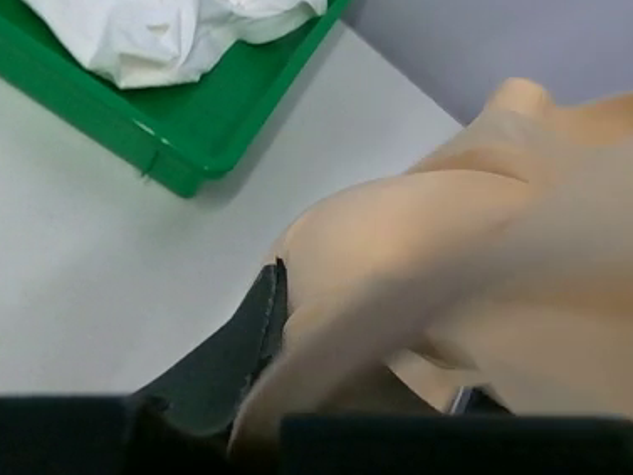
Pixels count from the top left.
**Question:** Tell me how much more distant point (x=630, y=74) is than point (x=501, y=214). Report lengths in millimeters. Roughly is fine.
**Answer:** 510

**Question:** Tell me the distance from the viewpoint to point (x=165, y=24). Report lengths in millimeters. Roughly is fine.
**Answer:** 517

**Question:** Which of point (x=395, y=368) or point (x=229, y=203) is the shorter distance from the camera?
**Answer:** point (x=395, y=368)

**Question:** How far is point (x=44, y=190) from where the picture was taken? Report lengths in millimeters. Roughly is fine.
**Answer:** 440

